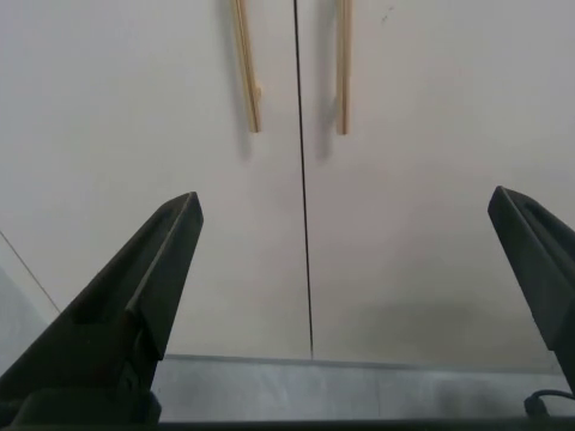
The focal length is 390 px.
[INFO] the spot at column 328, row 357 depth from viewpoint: 68 cm
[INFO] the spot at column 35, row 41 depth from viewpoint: 35 cm
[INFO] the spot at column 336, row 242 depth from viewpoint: 48 cm
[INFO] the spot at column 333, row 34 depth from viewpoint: 32 cm
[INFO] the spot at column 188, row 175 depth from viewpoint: 44 cm
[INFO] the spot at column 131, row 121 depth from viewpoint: 40 cm
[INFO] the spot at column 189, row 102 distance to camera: 38 cm
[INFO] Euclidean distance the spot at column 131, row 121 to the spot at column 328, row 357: 50 cm
